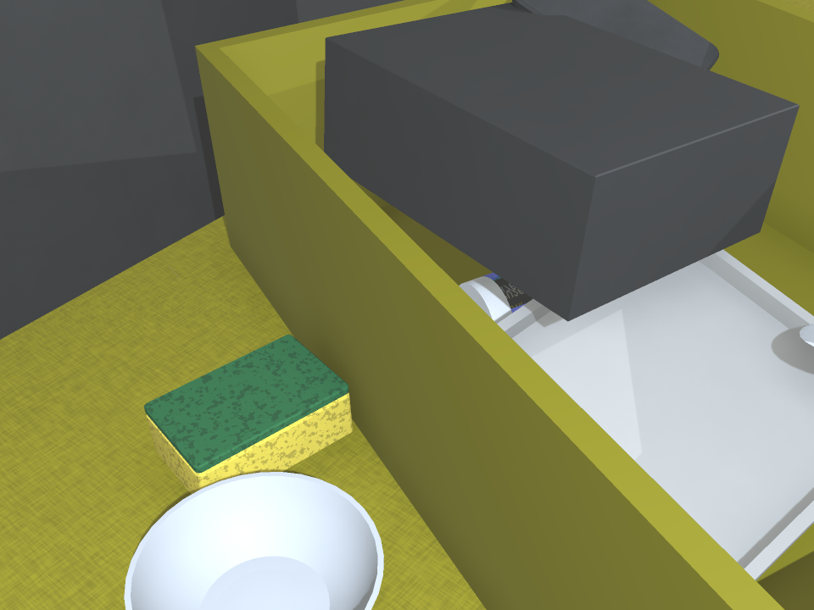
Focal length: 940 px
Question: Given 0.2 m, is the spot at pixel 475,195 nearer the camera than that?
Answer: nope

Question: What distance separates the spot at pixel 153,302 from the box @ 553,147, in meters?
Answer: 0.354 m

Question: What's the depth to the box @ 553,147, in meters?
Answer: 0.494 m

